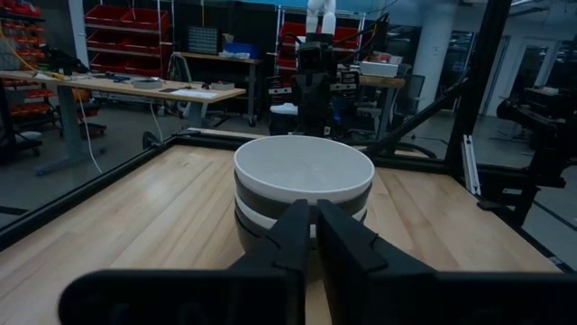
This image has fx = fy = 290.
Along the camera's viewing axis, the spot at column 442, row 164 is 75.4 cm out.
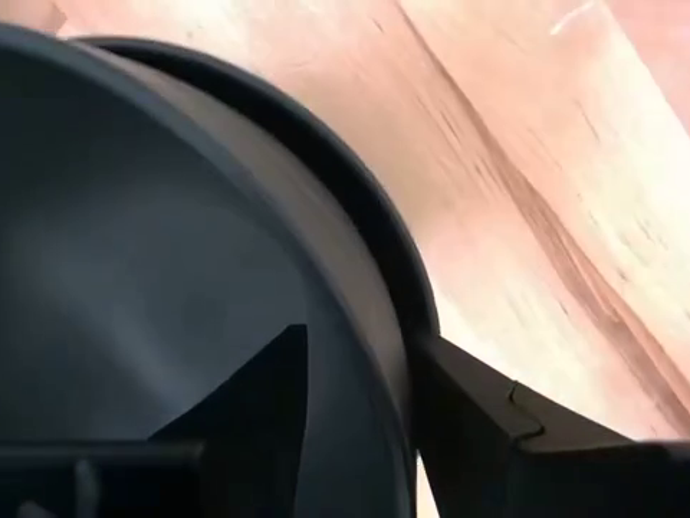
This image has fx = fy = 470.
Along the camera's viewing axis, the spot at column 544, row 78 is 15.1 cm out.
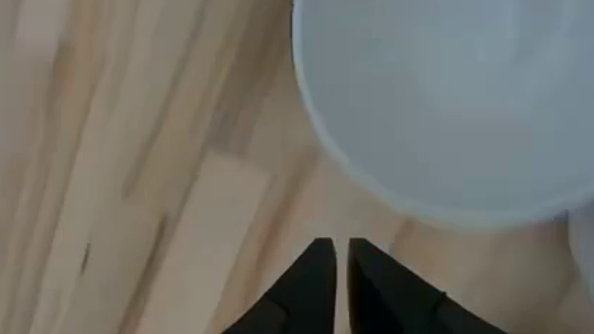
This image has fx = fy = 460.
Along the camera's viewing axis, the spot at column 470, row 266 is 31.0 cm out.
